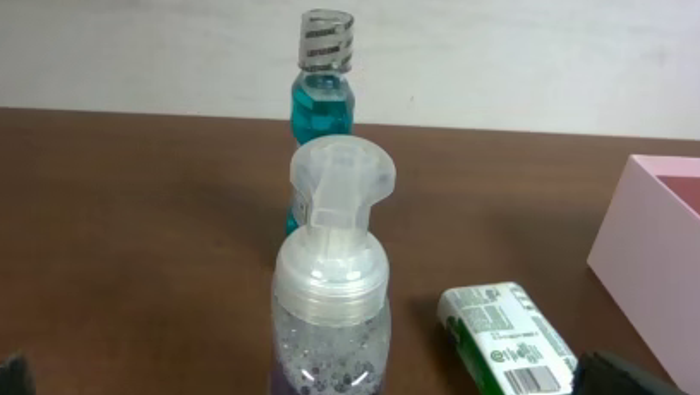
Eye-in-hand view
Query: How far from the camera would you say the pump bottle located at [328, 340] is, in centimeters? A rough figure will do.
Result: Around 18 centimeters.
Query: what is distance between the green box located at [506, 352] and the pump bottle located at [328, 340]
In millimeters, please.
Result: ~162 millimeters
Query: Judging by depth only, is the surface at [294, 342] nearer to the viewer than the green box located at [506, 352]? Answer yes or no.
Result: yes
